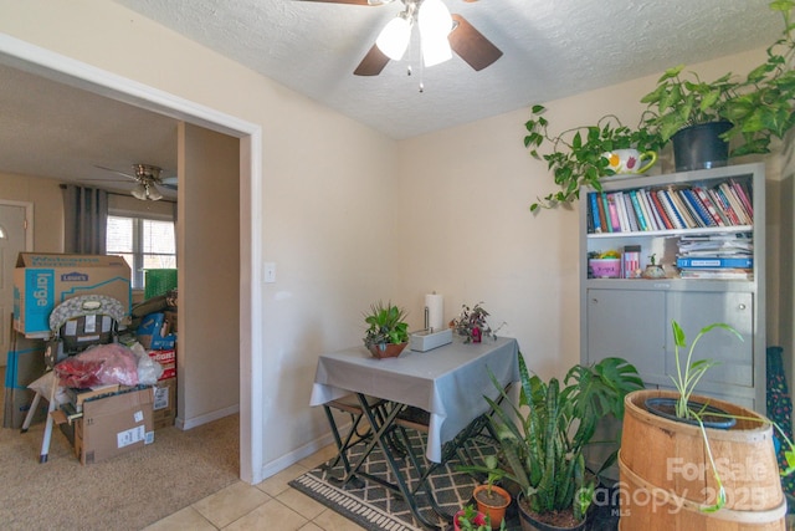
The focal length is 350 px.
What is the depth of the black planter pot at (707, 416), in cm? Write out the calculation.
Edges: (644, 404), (736, 421)
Physical span ~ 26.7 cm
Span in pixels = sqrt((736 - 644)**2 + (421 - 404)**2) = 94 px
Distance = focal length * physical span / span in pixels = 350 * 26.7 / 94 = 99.4 cm
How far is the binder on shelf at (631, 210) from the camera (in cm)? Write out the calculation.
Edges: (626, 193), (635, 231)
Physical span ~ 22.0 cm
Span in pixels = sqrt((635 - 626)**2 + (231 - 193)**2) = 39 px
Distance = focal length * physical span / span in pixels = 350 * 22.0 / 39 = 197.4 cm
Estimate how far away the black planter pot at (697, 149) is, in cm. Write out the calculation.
Edges: (672, 145), (728, 145)
Physical span ~ 27.4 cm
Span in pixels = 728 - 672 = 56 px
Distance = focal length * physical span / span in pixels = 350 * 27.4 / 56 = 171.2 cm
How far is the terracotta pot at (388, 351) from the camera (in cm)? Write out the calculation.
Edges: (368, 349), (406, 345)
Physical span ~ 20.5 cm
Span in pixels = sqrt((406 - 368)**2 + (349 - 345)**2) = 38 px
Distance = focal length * physical span / span in pixels = 350 * 20.5 / 38 = 188.8 cm
